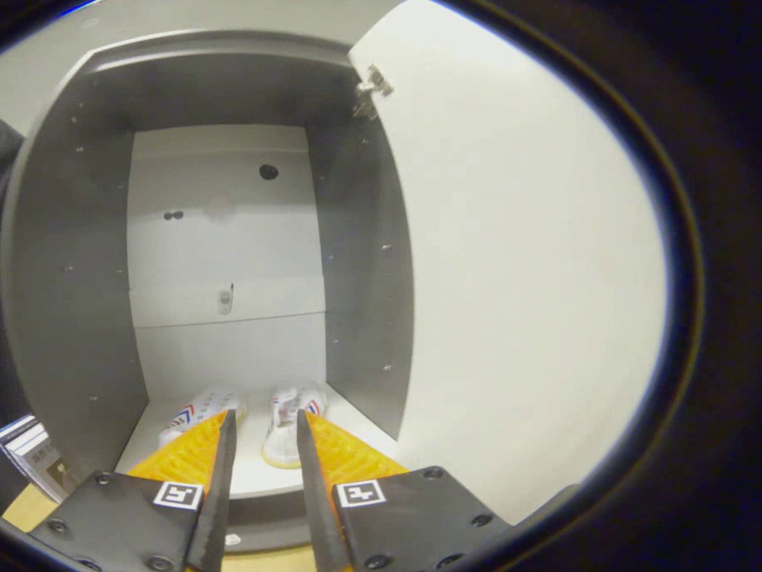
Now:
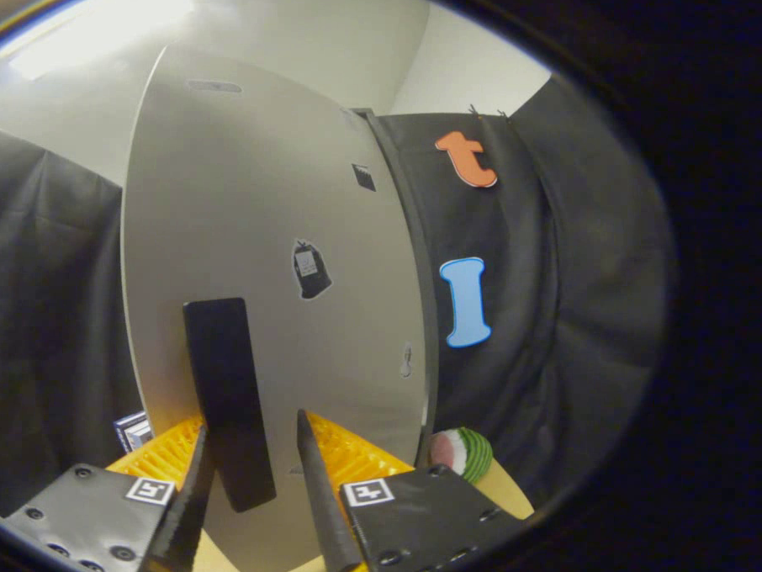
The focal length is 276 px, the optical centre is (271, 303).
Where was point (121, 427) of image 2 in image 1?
[1, 441]
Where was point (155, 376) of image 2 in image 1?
moved
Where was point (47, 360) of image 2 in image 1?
out of view
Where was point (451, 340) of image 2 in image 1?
hidden
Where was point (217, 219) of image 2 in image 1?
out of view
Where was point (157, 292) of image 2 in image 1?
out of view
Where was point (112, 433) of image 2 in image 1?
out of view
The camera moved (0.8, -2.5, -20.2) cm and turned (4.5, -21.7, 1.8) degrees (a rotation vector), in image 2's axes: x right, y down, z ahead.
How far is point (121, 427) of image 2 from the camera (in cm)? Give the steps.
Match in image 1: (1, 441)
Lens distortion: too large to triangulate
Depth ~ 57.2 cm
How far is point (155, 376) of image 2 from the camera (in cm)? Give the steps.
Match in image 1: it moved, so can't triangulate
Depth ~ 11.7 cm
